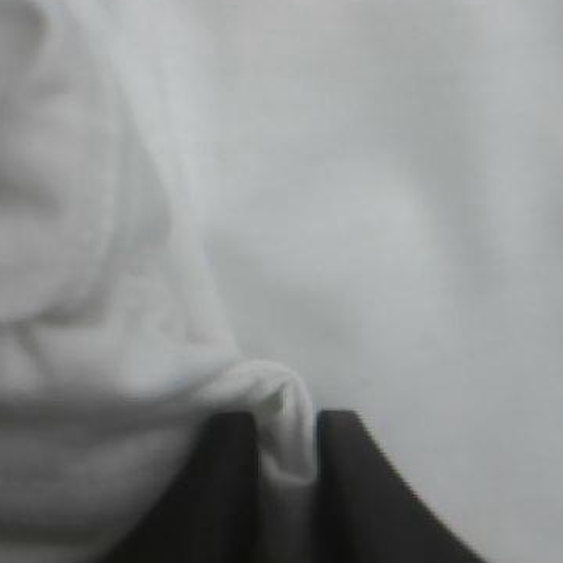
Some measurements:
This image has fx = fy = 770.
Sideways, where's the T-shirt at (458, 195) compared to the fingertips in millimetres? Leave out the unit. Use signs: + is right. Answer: +29
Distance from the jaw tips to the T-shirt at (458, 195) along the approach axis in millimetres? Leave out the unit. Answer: 28
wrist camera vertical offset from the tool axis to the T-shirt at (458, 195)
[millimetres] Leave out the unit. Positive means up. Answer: +36
